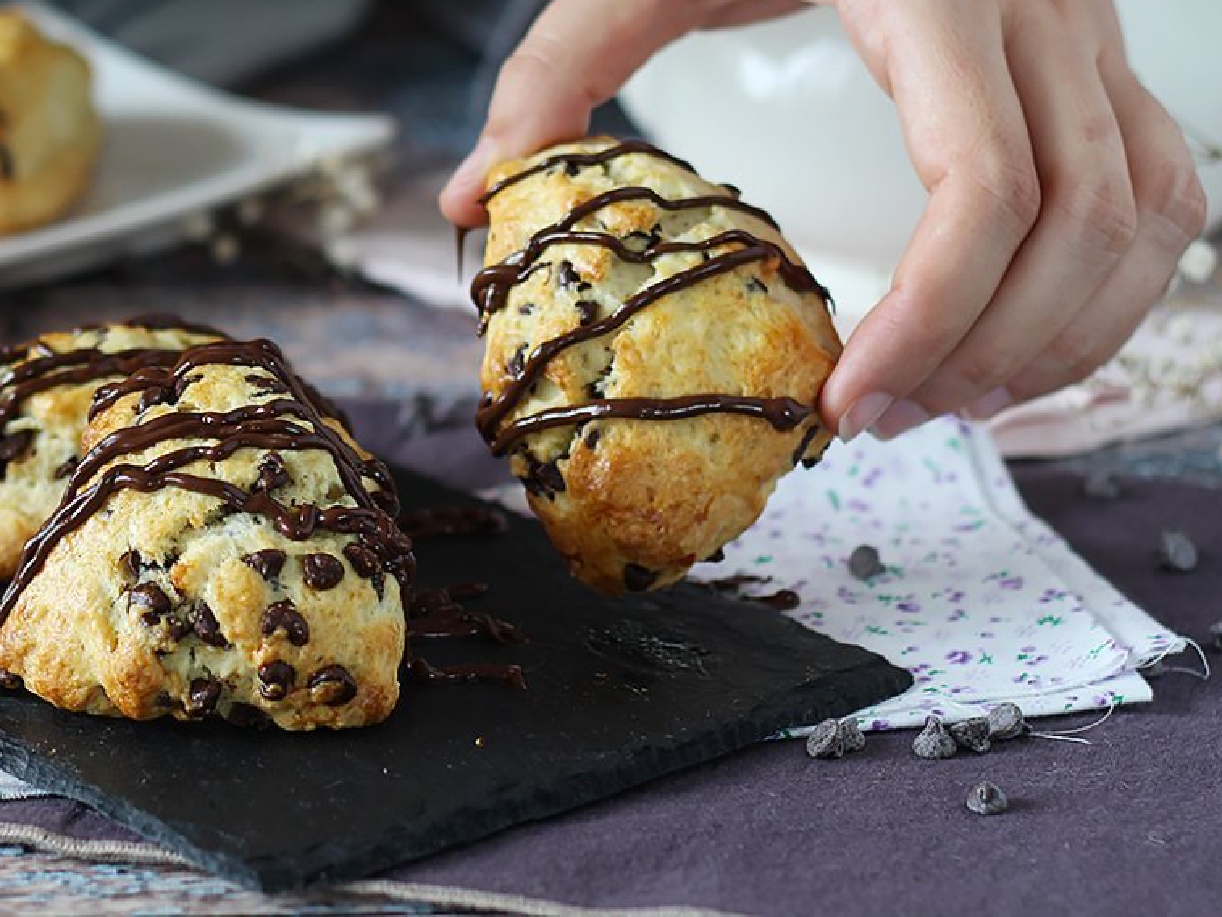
- dist the black slate board at (313,782) to the floral print napkin at (949,580): 14 centimeters
- the floral print napkin at (949,580) depth: 61 centimeters
- the scone on plate at (212,559) camera depth: 54 centimeters
